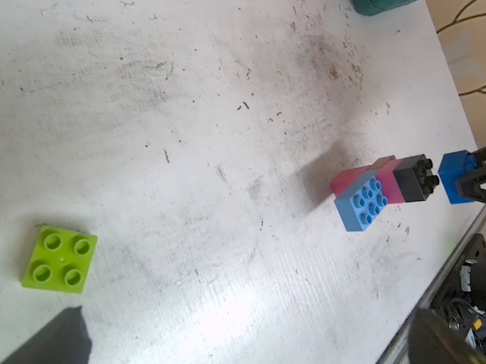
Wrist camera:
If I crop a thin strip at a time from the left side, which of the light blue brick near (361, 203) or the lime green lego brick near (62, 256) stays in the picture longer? The light blue brick.
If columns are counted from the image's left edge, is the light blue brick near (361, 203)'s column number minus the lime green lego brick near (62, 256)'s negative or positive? Positive.
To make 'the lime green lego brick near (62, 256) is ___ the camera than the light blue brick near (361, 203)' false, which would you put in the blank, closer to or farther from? Farther from.
